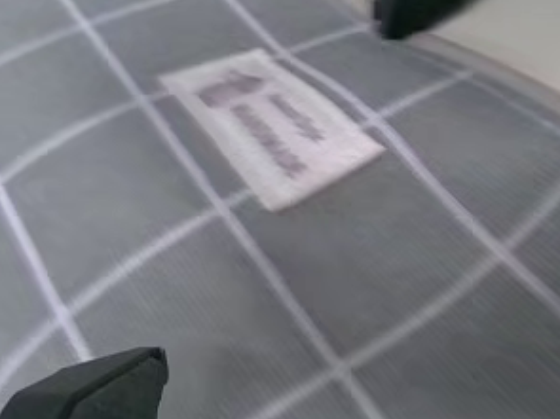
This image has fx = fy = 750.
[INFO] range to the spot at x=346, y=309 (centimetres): 12.1
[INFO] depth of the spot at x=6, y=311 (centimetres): 14.3
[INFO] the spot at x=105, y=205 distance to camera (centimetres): 15.1
